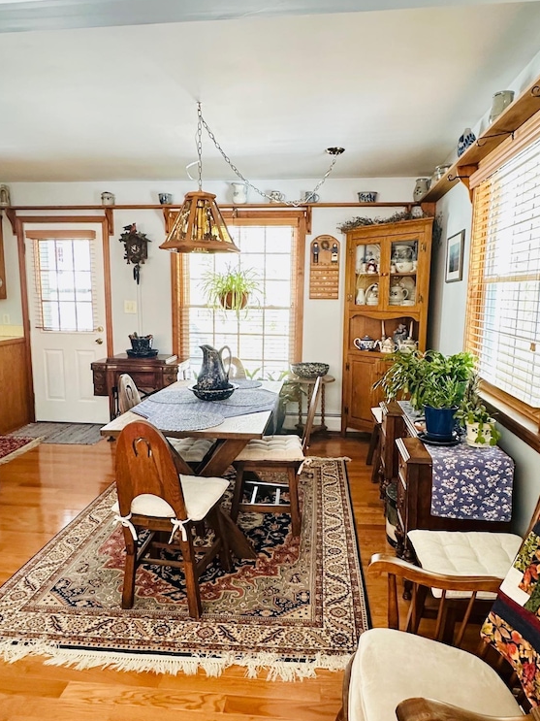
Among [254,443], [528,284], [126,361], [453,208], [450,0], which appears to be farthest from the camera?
[126,361]

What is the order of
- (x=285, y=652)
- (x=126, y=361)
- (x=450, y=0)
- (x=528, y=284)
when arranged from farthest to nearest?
(x=126, y=361), (x=528, y=284), (x=285, y=652), (x=450, y=0)

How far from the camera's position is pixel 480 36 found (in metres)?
2.19

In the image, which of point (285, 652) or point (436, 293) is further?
point (436, 293)

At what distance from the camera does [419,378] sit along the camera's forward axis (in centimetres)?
251

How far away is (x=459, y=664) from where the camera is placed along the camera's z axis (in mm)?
1262

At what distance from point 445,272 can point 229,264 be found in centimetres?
210

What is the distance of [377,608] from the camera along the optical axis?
219cm

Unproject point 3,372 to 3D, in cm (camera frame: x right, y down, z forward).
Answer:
(-265, 12, 502)

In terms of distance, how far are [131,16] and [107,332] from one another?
3833 mm

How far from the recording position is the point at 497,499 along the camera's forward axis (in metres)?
2.13

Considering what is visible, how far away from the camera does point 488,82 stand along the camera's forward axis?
266cm

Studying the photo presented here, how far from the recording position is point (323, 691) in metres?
1.74

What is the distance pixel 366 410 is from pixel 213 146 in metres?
2.59

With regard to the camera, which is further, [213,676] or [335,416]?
[335,416]

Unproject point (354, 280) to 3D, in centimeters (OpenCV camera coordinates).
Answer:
(78, -73, 466)

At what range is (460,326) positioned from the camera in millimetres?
3472

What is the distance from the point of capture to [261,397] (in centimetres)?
320

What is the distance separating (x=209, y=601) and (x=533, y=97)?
2540 mm

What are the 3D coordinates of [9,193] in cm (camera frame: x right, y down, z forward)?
(-264, -169, 518)

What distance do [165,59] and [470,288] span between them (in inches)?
85.6

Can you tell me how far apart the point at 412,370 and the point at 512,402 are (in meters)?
0.50
